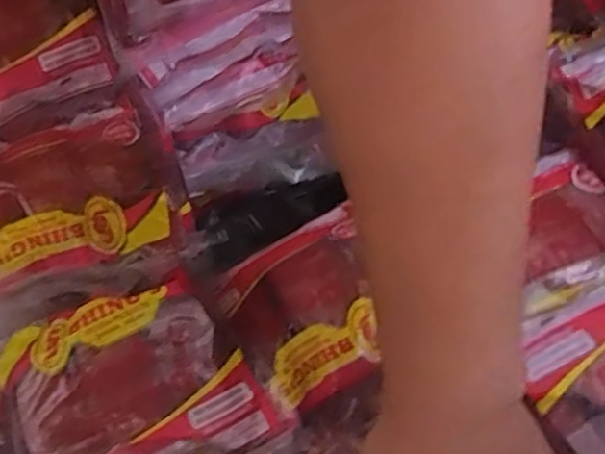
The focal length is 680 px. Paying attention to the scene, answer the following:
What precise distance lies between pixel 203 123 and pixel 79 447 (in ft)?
0.735

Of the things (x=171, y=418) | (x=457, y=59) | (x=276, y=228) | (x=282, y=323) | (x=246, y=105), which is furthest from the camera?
(x=276, y=228)

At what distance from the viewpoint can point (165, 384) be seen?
1.069 ft

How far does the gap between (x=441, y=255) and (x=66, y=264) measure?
7.72 inches

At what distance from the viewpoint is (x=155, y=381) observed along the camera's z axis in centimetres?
32.5

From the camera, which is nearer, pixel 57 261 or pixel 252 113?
pixel 57 261

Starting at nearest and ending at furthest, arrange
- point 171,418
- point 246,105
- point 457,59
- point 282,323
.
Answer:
point 457,59
point 171,418
point 282,323
point 246,105

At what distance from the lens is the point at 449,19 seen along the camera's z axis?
8.12 inches

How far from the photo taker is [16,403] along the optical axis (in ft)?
1.073

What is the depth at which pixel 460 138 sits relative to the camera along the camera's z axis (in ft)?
0.732

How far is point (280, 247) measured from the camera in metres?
0.399

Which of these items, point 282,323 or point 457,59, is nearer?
point 457,59

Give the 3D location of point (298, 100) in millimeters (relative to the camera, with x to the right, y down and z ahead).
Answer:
(-5, -92, 499)

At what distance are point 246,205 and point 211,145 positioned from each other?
117 millimetres

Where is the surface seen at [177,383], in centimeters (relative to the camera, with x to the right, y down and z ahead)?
(-6.2, 7.7, 32.7)

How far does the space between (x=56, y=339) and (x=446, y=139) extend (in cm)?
21.6

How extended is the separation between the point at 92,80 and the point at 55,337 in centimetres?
14.6

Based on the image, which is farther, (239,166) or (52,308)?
(239,166)

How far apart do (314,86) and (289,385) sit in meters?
0.165

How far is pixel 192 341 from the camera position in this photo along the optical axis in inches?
13.14

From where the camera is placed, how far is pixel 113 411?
1.040ft

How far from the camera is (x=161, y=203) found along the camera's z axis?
1.174 ft

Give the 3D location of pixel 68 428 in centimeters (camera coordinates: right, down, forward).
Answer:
(-11.3, 9.7, 31.6)
